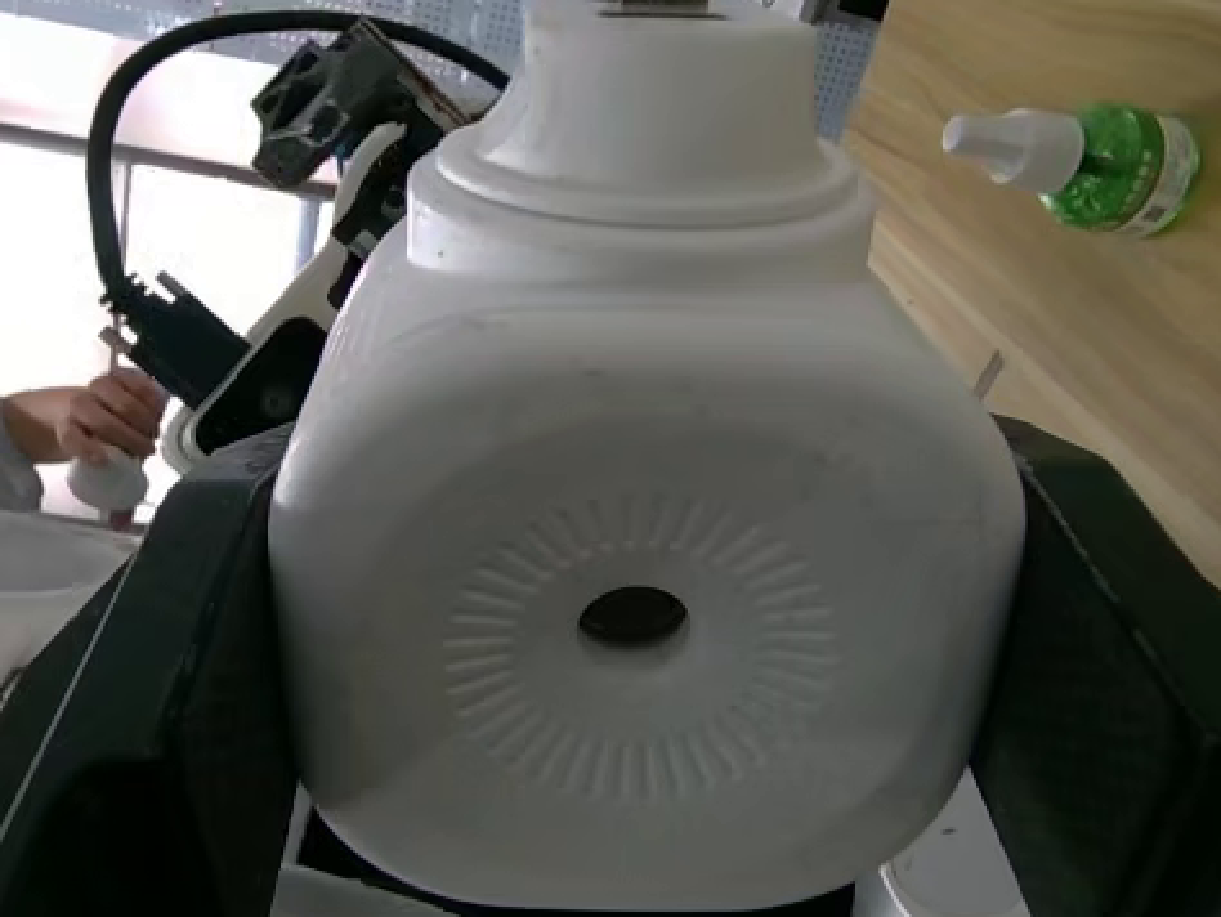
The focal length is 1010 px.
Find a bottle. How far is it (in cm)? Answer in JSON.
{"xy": [1111, 166], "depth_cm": 36.1}
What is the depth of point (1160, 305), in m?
0.371
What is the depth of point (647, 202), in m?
0.070
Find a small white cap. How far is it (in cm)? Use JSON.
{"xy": [1026, 148], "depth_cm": 36.2}
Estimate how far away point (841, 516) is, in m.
0.071
